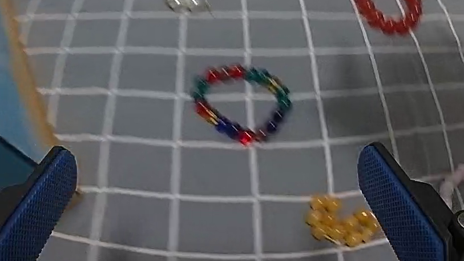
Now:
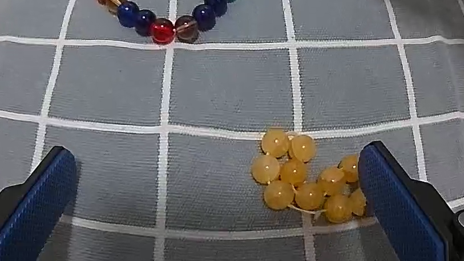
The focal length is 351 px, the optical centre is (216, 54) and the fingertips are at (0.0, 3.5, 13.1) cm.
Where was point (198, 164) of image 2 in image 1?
[276, 218]
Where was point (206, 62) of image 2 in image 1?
[276, 156]
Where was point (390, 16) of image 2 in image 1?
[387, 117]
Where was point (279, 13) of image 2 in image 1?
[317, 120]
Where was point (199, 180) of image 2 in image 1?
[277, 226]
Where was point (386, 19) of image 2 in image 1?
[384, 120]
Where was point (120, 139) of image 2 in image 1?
[228, 207]
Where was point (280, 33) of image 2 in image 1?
[318, 134]
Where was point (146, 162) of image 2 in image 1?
[246, 220]
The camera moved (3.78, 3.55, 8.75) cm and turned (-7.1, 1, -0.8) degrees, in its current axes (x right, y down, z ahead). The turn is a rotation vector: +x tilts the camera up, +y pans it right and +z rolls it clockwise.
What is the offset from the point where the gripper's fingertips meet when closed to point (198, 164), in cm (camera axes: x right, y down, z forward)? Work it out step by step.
In image 1: (276, 218)
Lens distortion: too large to triangulate
Estimated depth ≈ 11.8 cm
Right of the camera = (x − centre x) × depth ÷ focal length = (198 − 216) × 11.8 ÷ 351 = -0.6 cm
Down from the camera = (y − centre y) × depth ÷ focal length = (164 − 54) × 11.8 ÷ 351 = 3.7 cm
From the fingertips = (right, down, depth) − fingertips = (-0.6, 3.7, 11.8) − (0.0, 3.5, 13.1) = (-0.6, 0.2, -1.3) cm
Would the fingertips close on that exact spot? yes
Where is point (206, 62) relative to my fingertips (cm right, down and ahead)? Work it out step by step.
In image 1: (276, 156)
Lens distortion: small
Corrected for the turn = (276, 156) rotated by (7.1, -1, 0.8) degrees = (267, 111)
Disparity in x = 267 − 206 = 61 px
Pixels from centre = 267 − 216 = 51 px
Depth = (focal length × move right − pixels from centre × move ahead) ÷ disparity = (351 × 3.78 − 51 × 8.75) ÷ 61 = (1326.78 − 446.25) ÷ 61 = 880.53 ÷ 61 = 14.4 cm
Right of the camera = (x − centre x) × depth ÷ focal length = (206 − 216) × 14.4 ÷ 351 = -0.4 cm
Down from the camera = (y − centre y) × depth ÷ focal length = (62 − 54) × 14.4 ÷ 351 = 0.3 cm
From the fingertips = (right, down, depth) − fingertips = (-0.4, 0.3, 14.4) − (0.0, 3.5, 13.1) = (-0.4, -3.2, 1.3) cm
Would the fingertips close on that exact spot? no
